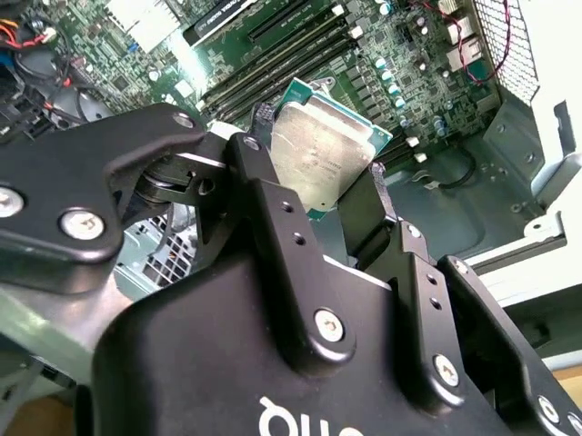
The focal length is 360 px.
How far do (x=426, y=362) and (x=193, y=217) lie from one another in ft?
1.315

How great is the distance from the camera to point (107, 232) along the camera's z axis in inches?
2.51

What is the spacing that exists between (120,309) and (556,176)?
0.249 metres

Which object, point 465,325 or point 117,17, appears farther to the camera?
point 117,17

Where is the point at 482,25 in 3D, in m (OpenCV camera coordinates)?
(0.139, -0.137, 0.256)

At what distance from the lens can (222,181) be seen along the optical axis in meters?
0.109

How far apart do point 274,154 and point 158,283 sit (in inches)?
11.52

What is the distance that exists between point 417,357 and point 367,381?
1.2 centimetres

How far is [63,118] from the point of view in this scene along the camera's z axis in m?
0.329

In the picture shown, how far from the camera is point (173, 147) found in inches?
3.80

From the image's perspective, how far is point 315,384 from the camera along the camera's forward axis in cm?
6.3

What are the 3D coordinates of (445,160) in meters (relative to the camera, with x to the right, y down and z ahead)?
(0.151, -0.055, 0.347)

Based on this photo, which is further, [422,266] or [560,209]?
[560,209]

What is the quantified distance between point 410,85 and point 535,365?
27.8cm

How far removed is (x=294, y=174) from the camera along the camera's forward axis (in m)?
0.154

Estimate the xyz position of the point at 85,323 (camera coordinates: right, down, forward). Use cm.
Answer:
(-3.5, 1.8, 6.1)

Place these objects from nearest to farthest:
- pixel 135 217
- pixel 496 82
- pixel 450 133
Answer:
pixel 135 217, pixel 496 82, pixel 450 133

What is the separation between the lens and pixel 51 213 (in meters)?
0.060

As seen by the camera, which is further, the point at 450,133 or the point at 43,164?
the point at 450,133

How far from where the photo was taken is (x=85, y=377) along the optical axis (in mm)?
62

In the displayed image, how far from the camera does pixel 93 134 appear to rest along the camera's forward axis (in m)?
0.081

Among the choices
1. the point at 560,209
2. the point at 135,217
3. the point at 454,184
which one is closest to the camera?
the point at 135,217

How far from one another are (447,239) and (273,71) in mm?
204
